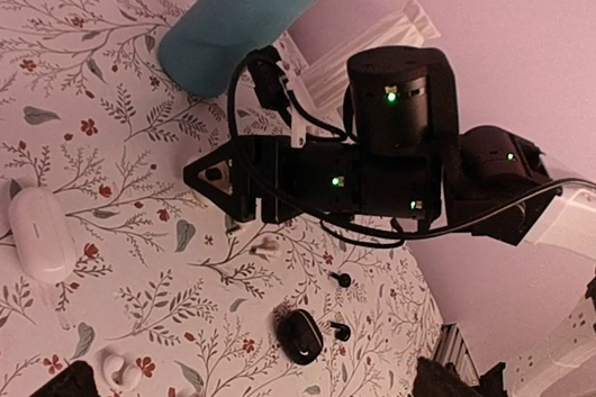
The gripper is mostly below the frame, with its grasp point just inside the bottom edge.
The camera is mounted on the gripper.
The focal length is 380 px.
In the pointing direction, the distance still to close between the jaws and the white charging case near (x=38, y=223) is 127 mm.
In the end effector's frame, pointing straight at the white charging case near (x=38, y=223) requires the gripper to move down.
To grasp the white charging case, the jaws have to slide left.
